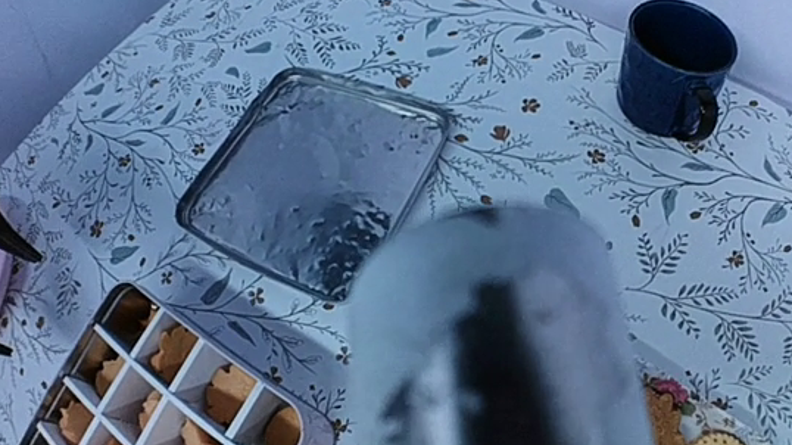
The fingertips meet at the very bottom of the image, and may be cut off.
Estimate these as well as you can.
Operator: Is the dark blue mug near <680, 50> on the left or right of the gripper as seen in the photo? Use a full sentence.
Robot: The lateral correction needed for the dark blue mug near <680, 50> is to the right.
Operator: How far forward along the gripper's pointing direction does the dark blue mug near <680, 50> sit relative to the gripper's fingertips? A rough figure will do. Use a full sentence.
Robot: To be level with the dark blue mug near <680, 50>, the gripper must still advance 34 centimeters.
